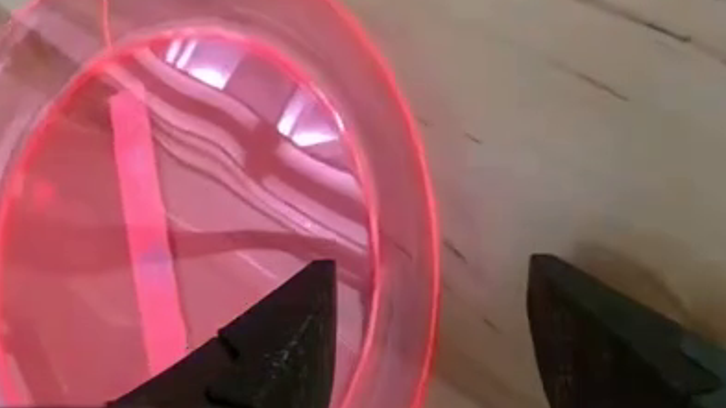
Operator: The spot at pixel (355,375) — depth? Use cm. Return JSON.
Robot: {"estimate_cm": 13.0}
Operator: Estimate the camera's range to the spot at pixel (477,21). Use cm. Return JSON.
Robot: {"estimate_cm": 12.6}
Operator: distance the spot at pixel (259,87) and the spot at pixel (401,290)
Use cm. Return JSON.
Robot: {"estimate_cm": 6.1}
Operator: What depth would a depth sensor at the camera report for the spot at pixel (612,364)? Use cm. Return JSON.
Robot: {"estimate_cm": 7.4}
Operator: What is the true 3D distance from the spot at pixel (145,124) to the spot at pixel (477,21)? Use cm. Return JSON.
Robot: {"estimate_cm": 9.2}
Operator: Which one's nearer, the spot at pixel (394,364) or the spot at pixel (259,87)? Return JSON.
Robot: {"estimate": "spot at pixel (394,364)"}
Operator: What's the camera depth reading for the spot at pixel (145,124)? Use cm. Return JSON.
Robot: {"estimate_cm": 16.1}
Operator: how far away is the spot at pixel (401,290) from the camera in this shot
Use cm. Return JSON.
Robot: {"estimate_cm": 12.7}
